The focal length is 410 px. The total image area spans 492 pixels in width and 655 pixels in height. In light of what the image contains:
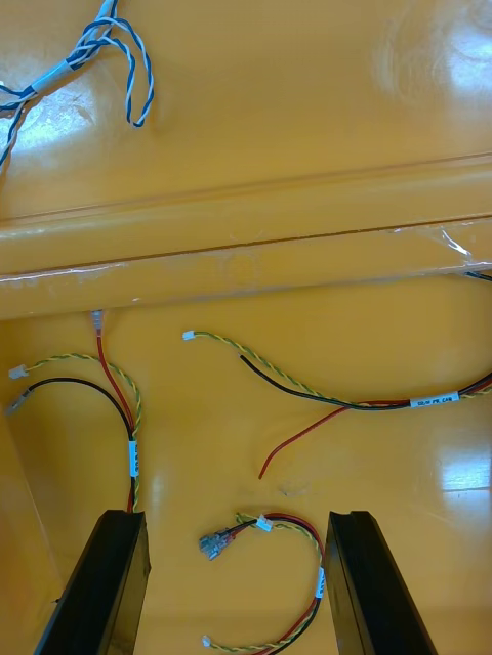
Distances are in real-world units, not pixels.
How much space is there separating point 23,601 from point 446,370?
0.27 metres

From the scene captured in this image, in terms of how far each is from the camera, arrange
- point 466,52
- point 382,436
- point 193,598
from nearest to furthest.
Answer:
point 466,52
point 382,436
point 193,598

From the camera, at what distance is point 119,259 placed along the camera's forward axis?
132mm

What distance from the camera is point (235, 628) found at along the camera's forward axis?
0.884 ft

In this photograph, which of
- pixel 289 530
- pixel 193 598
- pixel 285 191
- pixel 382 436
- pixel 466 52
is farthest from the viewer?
pixel 193 598

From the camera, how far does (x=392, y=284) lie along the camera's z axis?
19.3 cm

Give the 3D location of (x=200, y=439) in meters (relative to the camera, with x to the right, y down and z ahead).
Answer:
(-0.020, 0.063, 0.225)

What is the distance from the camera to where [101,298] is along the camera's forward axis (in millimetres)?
137

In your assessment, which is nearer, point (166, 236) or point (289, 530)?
point (166, 236)

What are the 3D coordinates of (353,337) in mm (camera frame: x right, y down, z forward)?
(58, 5, 202)

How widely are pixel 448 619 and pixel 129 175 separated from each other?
1.062ft

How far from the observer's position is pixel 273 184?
0.18m

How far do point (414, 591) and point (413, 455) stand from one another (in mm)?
100

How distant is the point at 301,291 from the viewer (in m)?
0.20

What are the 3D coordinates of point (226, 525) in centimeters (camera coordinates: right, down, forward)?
(-0.7, 12.0, 24.3)

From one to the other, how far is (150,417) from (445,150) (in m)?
0.19

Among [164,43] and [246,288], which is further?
[164,43]

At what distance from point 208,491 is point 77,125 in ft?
0.67

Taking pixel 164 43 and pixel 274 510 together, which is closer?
pixel 164 43

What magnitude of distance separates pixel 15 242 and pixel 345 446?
185 mm

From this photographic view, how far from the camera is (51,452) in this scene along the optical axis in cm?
23.4

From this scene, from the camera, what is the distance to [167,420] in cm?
22.3

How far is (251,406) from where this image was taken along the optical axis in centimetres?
21.7
